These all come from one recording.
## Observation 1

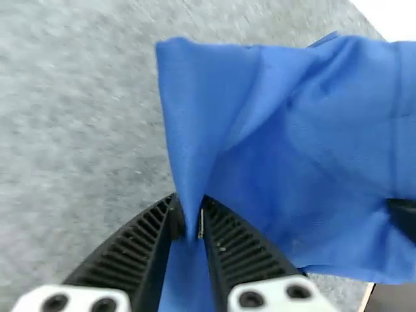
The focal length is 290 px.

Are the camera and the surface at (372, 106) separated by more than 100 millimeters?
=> yes
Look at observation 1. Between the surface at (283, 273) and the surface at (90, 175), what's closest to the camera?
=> the surface at (283, 273)
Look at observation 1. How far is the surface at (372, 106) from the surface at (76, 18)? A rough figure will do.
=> 229 millimeters
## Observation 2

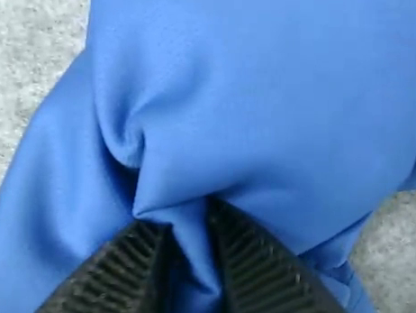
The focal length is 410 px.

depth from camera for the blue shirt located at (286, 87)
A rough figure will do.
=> 109 millimeters
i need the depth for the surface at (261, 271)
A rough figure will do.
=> 98 millimeters
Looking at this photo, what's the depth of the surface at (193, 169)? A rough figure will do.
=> 111 millimeters
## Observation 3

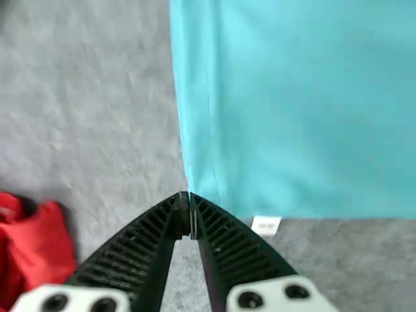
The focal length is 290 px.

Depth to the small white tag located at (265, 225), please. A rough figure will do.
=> 169 millimeters
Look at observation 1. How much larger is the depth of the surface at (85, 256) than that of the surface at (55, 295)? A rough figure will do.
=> 107 millimeters
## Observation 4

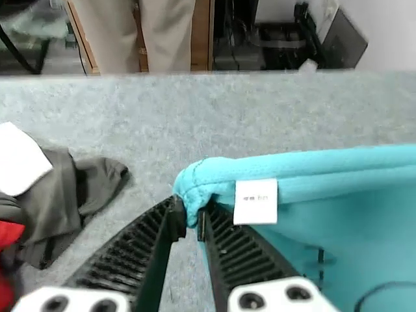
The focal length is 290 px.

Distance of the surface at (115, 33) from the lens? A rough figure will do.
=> 711 millimeters
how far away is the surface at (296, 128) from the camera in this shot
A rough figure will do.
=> 410 millimeters
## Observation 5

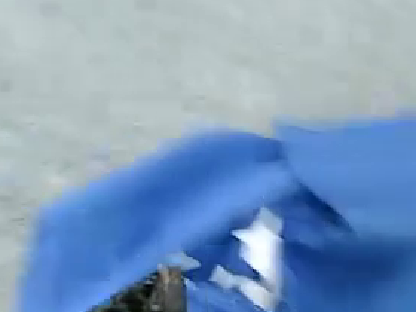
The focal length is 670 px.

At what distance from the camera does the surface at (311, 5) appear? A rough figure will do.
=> 406 millimeters
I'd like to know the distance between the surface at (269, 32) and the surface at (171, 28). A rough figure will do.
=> 57 millimeters
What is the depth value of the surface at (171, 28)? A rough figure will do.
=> 381 millimeters
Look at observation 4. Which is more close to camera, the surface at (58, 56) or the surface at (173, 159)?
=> the surface at (173, 159)
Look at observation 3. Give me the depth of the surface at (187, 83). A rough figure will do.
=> 142 millimeters
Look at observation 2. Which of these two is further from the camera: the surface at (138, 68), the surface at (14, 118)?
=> the surface at (14, 118)
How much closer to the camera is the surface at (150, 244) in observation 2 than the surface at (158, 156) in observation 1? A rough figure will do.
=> 104 millimeters
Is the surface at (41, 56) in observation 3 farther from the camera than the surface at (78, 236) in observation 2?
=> yes
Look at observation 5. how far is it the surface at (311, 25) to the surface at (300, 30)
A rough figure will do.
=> 7 millimeters
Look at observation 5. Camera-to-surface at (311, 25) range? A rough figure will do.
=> 401 millimeters
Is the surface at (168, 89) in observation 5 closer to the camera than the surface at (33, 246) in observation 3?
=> no
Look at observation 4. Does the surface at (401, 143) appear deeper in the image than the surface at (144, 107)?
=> no
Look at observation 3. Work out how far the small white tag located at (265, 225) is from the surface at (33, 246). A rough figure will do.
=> 124 millimeters
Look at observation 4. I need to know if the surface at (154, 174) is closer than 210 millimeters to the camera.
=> no
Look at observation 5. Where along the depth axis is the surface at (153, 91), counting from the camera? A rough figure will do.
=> 365 millimeters
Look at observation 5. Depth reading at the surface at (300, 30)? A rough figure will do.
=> 398 millimeters
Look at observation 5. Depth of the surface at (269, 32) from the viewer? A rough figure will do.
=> 393 millimeters
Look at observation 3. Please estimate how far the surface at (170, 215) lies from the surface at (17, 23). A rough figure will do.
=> 114 millimeters
